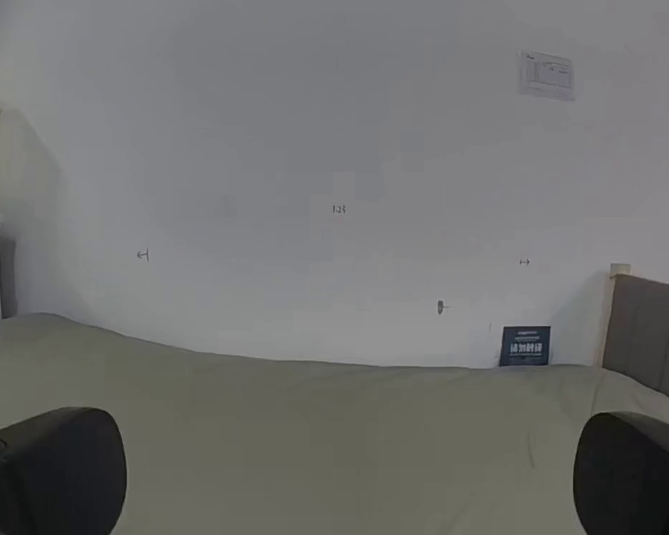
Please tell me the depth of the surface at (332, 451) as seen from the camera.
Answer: 71.7 cm or so.
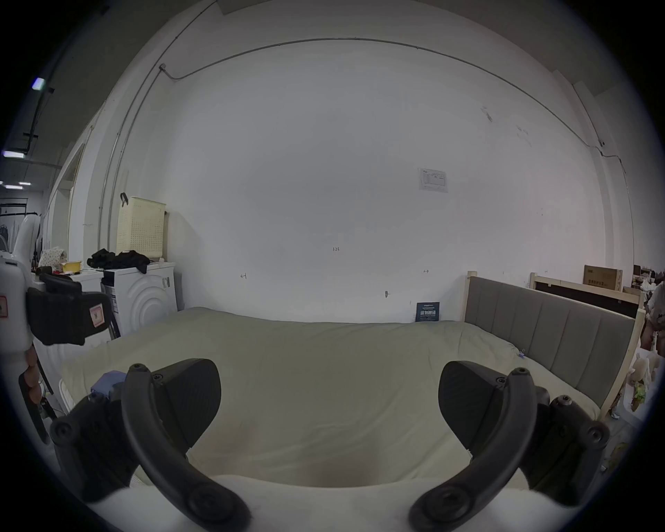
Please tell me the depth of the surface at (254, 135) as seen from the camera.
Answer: 121.6 cm or so.
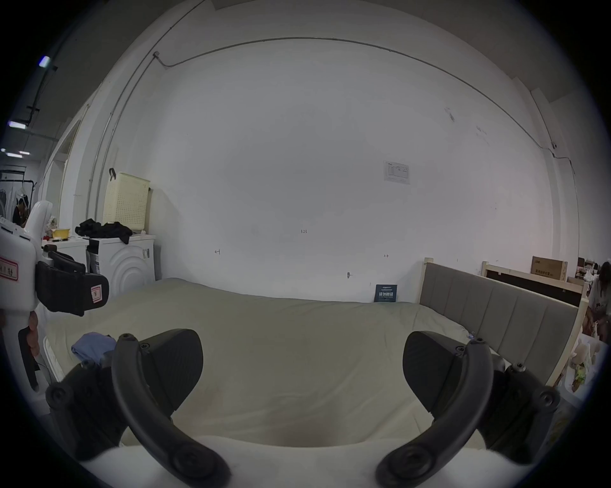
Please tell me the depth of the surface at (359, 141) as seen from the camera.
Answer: 119.6 cm or so.
